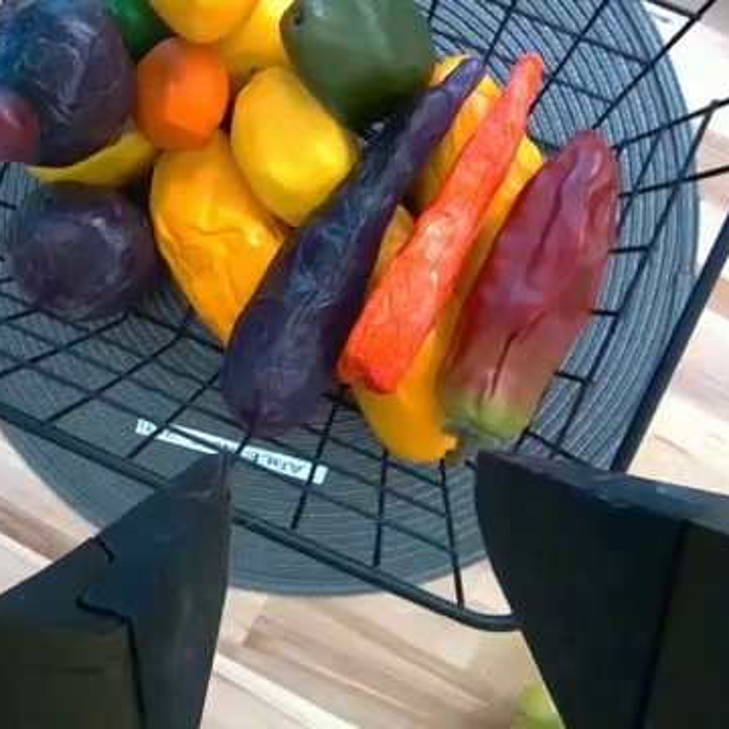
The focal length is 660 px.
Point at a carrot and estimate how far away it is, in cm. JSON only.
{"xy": [440, 231], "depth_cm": 24.5}
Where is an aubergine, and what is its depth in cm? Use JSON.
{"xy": [327, 258], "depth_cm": 23.9}
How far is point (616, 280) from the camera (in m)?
0.315
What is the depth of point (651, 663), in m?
0.061
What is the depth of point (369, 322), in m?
0.239
